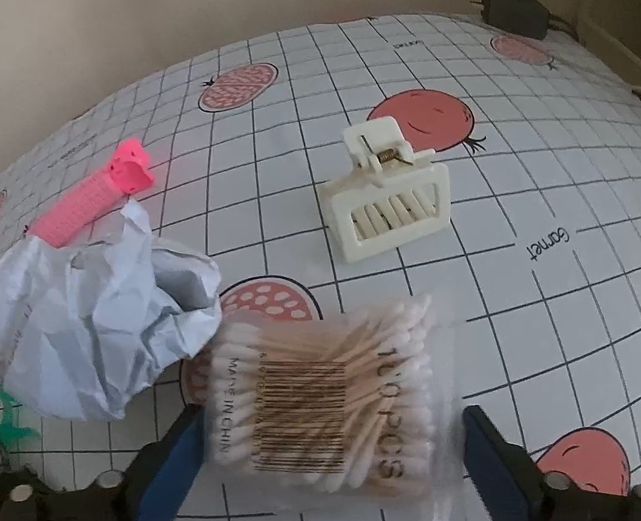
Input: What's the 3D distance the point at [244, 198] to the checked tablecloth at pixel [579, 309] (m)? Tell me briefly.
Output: My estimate is 0.163 metres.
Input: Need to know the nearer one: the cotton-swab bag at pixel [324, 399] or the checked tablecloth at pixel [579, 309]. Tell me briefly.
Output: The cotton-swab bag is closer.
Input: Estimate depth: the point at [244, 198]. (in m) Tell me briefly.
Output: 0.170 metres, roughly.
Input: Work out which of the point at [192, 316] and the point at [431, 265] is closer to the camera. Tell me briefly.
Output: The point at [192, 316] is closer to the camera.
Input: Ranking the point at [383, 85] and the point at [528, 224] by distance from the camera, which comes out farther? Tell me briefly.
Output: The point at [383, 85] is farther.
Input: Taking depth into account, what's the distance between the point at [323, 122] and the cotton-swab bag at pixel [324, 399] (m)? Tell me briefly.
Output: Best guess: 0.158 metres.
